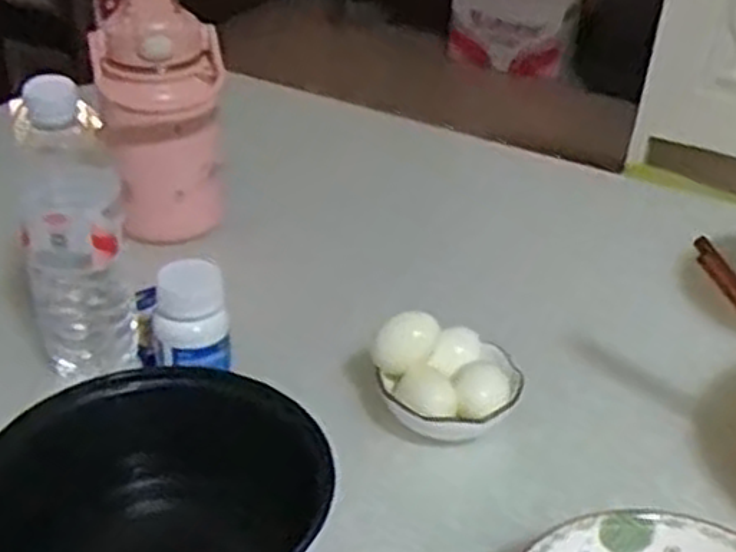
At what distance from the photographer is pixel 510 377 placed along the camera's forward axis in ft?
2.344

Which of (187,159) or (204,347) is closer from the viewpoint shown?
(204,347)

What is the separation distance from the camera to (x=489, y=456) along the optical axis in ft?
2.377

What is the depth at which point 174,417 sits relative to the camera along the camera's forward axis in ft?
1.874

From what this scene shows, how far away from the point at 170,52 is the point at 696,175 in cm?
107.1

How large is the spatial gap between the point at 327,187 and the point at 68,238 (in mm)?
426

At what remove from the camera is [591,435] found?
742 mm

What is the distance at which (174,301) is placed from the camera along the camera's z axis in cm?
70.4

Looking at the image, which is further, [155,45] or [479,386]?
[155,45]

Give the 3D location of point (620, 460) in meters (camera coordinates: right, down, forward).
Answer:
(0.183, 0.135, 0.722)

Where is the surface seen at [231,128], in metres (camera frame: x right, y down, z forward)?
(-0.127, -0.137, 0.955)

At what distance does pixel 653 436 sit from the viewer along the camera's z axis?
73.9 cm

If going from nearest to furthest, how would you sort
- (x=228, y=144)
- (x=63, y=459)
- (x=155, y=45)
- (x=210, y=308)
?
1. (x=63, y=459)
2. (x=210, y=308)
3. (x=155, y=45)
4. (x=228, y=144)

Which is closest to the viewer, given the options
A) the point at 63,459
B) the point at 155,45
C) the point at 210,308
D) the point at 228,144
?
the point at 63,459

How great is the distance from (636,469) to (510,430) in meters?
0.095

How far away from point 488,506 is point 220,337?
0.222 metres

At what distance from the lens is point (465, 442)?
0.732 metres

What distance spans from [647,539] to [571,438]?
167 mm

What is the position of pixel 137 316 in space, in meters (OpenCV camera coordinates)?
(-0.173, 0.031, 0.760)

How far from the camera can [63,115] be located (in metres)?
0.663

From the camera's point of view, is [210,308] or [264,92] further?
[264,92]

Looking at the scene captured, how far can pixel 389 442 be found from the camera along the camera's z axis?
0.726 metres

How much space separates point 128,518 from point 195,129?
418 mm
